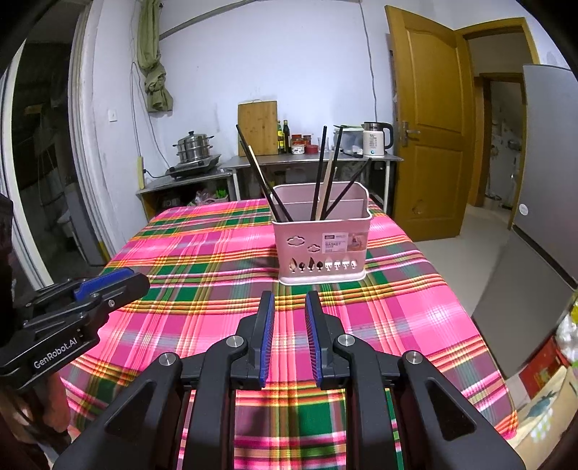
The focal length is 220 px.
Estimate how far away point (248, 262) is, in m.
0.421
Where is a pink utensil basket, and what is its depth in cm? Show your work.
Pixel: (316, 252)
Endpoints: (274, 235), (368, 231)
Size in pixels = √((368 − 274)² + (235 − 231)²) = 94 px
Actual size ≈ 13.8 cm
Distance = focal length × actual size ÷ size in pixels = 220 × 13.8 ÷ 94 = 32.3 cm
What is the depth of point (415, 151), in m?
1.305
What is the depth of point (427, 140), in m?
1.259
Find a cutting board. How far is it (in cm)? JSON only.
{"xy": [257, 118], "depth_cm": 149.8}
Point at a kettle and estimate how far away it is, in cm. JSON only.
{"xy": [374, 131], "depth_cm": 118.2}
